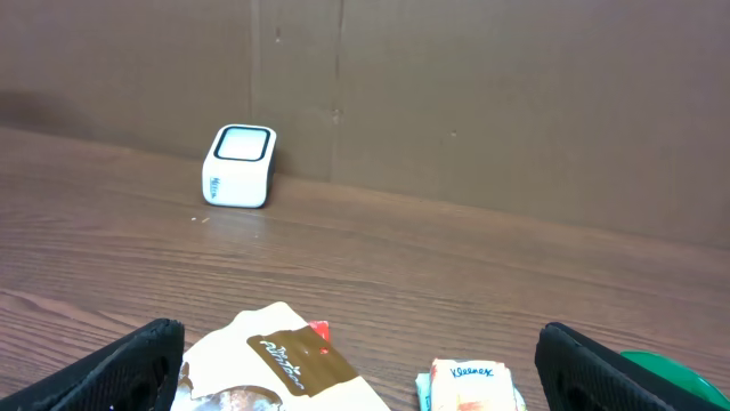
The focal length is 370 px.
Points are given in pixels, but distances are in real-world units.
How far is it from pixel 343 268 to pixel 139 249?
0.769 ft

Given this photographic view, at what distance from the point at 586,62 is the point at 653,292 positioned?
1.009ft

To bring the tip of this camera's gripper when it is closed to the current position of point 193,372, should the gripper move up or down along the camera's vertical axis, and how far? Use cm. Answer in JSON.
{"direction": "down", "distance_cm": 8.9}

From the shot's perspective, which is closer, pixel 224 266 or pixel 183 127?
pixel 224 266

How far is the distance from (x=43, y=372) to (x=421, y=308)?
31.6 cm

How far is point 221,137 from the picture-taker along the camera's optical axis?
0.556m

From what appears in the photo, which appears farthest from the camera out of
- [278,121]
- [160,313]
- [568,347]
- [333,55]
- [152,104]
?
[152,104]

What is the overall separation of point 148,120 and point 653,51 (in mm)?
800

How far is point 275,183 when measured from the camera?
2.039ft

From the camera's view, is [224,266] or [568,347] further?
[224,266]

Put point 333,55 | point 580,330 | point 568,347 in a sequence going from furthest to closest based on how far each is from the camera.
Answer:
point 333,55, point 580,330, point 568,347

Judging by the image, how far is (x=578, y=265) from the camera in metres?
0.481

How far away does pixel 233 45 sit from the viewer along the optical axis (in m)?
0.588

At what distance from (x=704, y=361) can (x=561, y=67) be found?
1.228 ft

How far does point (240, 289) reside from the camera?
1.238 ft

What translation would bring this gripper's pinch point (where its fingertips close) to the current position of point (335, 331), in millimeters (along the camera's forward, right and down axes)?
(244, -23, 82)

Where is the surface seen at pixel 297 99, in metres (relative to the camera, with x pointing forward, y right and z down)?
(0.602, -0.105, -0.169)

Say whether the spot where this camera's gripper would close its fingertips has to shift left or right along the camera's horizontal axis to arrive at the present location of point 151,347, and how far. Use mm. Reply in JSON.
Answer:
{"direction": "left", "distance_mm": 47}

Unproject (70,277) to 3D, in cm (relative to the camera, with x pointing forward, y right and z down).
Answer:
(36.6, -29.1, 7.4)

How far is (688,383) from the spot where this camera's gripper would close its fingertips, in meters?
0.229

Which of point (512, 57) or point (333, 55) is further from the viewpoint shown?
point (333, 55)

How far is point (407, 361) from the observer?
31.6 centimetres

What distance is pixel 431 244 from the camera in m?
0.493

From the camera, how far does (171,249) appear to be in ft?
1.398

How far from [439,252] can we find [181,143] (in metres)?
0.513

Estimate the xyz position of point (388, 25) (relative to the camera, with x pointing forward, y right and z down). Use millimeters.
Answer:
(529, 38, -255)

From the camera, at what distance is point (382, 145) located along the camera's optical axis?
604 millimetres
